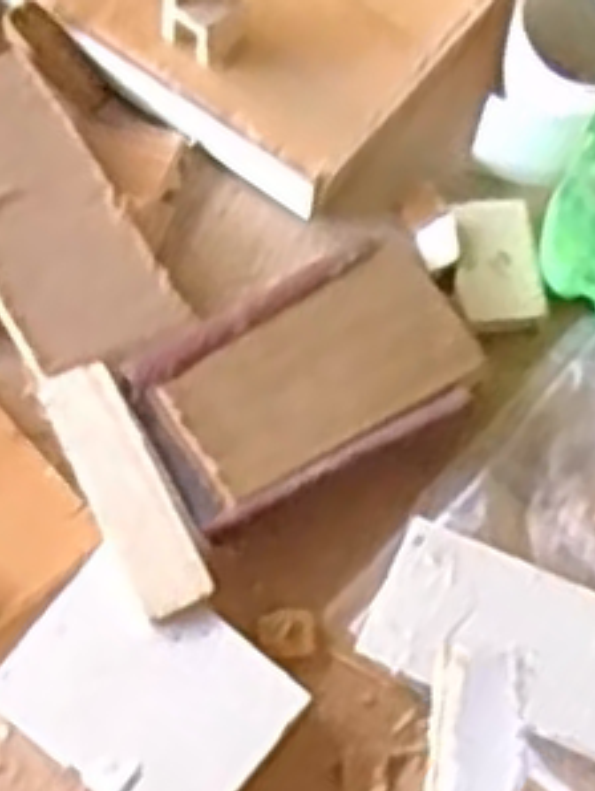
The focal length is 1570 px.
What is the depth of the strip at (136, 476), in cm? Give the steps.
Endpoints: (72, 368), (186, 610)
Actual size ≈ 8.5 cm
Size in pixels = √((186 − 72)² + (610 − 368)²) = 268 px
Depth = focal length × actual size / size in pixels = 1570 × 8.5 / 268 = 49.8 cm
